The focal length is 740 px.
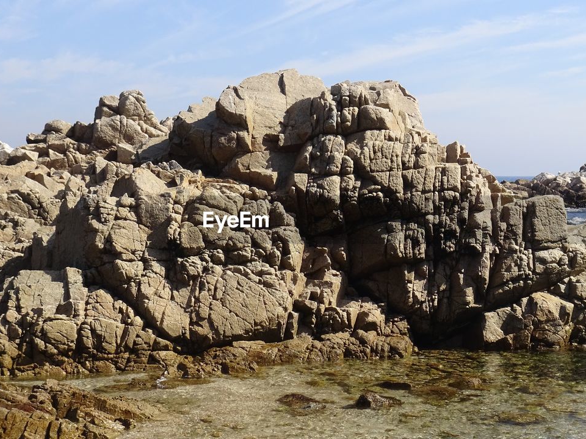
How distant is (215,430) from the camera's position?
16.5 meters

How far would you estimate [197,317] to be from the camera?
22.3m

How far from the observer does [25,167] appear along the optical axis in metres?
35.6

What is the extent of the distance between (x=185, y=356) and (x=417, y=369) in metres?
6.89

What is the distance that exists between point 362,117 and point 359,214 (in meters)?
3.37

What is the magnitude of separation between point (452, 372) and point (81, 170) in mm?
20208

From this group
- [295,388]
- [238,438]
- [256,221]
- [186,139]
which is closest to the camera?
[238,438]

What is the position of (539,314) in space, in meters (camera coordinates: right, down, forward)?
(8.17, 3.16, 24.31)

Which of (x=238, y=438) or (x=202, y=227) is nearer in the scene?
(x=238, y=438)

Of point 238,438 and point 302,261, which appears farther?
point 302,261

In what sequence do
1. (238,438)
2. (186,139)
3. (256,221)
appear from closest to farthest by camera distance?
1. (238,438)
2. (256,221)
3. (186,139)

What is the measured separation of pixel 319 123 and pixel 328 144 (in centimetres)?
125

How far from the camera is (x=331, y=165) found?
24.7 meters

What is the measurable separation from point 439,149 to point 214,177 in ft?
26.9

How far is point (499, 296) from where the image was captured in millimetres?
24457

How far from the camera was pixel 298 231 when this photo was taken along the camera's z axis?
24172mm

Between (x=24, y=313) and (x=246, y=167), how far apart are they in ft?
29.6

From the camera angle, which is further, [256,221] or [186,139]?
[186,139]

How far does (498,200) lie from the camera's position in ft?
84.5

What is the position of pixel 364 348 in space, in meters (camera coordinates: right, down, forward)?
(2.27, 4.08, 23.33)

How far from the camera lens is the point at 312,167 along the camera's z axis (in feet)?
82.4

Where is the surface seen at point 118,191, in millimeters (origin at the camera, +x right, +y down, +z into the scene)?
(-5837, -948, 24751)

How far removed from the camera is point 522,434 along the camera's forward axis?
16297 mm
